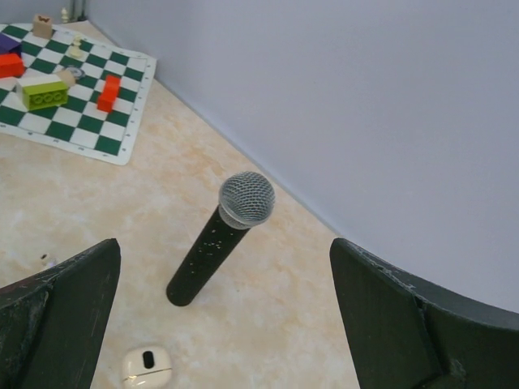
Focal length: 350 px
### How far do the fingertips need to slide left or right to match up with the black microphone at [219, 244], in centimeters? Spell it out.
One centimetre left

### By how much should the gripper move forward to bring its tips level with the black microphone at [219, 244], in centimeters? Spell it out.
Eleven centimetres

